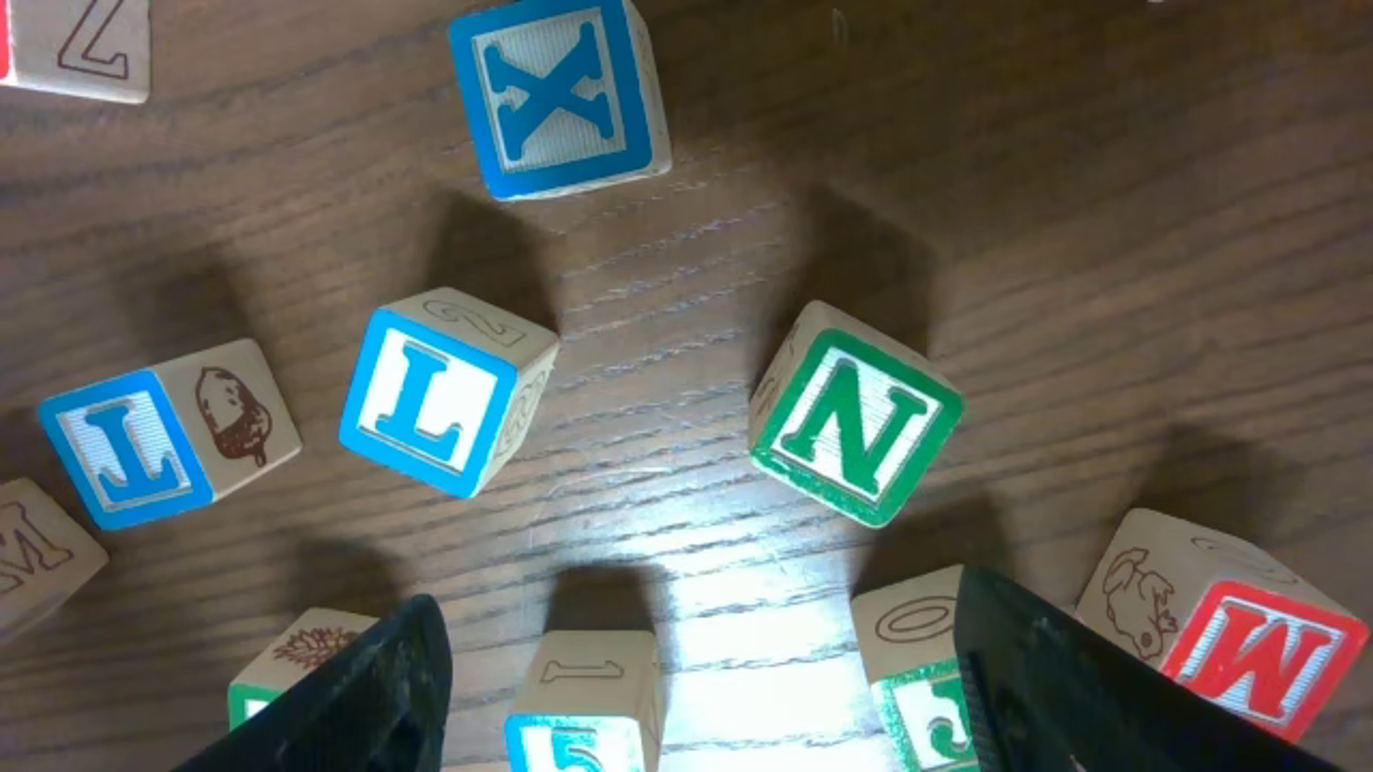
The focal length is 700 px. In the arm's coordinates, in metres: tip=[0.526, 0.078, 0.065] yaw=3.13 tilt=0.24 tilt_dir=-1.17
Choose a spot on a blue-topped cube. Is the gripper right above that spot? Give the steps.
Blue-topped cube: pixel (550, 54)
Spot straight below the gripper: (709, 470)
Gap right in the image: about -0.025 m
Gap up in the image: about 0.083 m
Image right, in the arm's axes = (cos(yaw), sin(yaw)) = (cos(3.13), sin(3.13)) = (-1.000, 0.012)
Image up, in the arm's axes = (-sin(yaw), cos(yaw)) = (-0.012, -1.000)
Move = gap right * image right + gap up * image up = -0.025 * (-1.000, 0.012) + 0.083 * (-0.012, -1.000) = (0.024, -0.083) m
Target = tip + move = (0.526, 0.078) + (0.024, -0.083) = (0.550, -0.005) m
Distance to move = sqrt(0.024^2 + (-0.083)^2) = 0.086 m
Lined up (within 0.02 m)? 0.086 >= 0.02, so no
